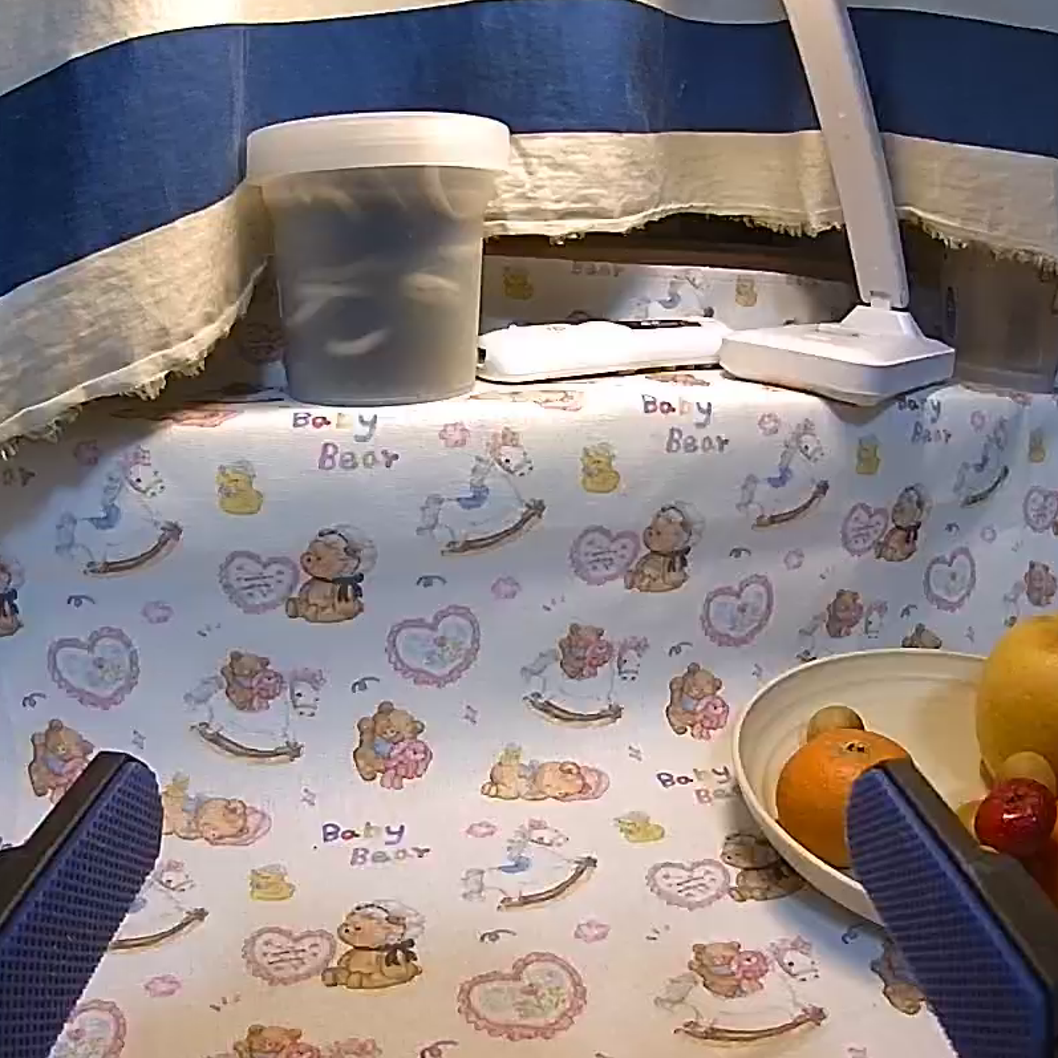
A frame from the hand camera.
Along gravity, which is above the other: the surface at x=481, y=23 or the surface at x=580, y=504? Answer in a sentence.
Of the surface at x=481, y=23 and the surface at x=580, y=504, the surface at x=481, y=23 is higher.
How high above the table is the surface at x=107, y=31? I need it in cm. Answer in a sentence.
The surface at x=107, y=31 is 27.7 cm above the table.
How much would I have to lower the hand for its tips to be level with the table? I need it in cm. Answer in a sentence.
The fingertips are 11.6 cm off the table.
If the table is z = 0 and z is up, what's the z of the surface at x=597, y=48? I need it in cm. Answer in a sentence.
The surface at x=597, y=48 is 29.6 cm above the table.
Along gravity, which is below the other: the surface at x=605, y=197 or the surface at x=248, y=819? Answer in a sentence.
The one that's lower is the surface at x=248, y=819.
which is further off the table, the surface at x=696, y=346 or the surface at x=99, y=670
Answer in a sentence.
The one that's higher is the surface at x=696, y=346.
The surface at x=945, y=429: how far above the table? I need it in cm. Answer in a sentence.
Relative to the table, the height of the surface at x=945, y=429 is 12.9 cm.
